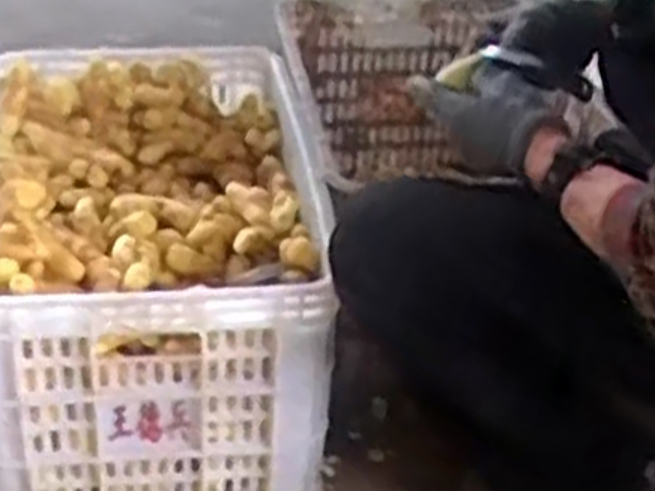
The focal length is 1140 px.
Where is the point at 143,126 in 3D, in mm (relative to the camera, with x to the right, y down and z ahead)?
(-202, -130, 1246)

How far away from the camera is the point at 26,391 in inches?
39.37

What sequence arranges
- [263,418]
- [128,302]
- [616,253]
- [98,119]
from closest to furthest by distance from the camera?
1. [616,253]
2. [128,302]
3. [263,418]
4. [98,119]

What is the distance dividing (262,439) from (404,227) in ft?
0.979

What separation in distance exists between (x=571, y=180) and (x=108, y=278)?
1.357 ft

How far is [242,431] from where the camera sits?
42.00 inches

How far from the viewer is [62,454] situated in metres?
1.048

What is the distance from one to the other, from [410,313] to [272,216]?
0.835 ft

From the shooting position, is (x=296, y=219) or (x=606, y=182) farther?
(x=296, y=219)

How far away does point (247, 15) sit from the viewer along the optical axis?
4.833ft

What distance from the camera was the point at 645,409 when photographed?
91.6 centimetres

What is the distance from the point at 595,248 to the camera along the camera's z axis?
0.875 metres

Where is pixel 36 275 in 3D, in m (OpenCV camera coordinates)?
(-0.257, 0.027, 0.997)

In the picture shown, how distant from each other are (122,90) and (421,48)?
34.9 centimetres

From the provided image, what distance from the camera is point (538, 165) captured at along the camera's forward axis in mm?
939

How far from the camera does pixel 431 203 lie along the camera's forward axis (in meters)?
0.888

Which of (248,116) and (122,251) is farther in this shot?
(248,116)

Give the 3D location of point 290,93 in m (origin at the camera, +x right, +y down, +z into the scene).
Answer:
(-0.039, -0.161, 1.213)

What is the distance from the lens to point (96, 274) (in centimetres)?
102.5

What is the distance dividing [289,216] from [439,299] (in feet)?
0.850

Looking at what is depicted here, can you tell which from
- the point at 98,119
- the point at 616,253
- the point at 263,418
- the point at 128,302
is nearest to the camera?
the point at 616,253

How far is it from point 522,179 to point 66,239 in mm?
422

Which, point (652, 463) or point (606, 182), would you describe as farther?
point (652, 463)
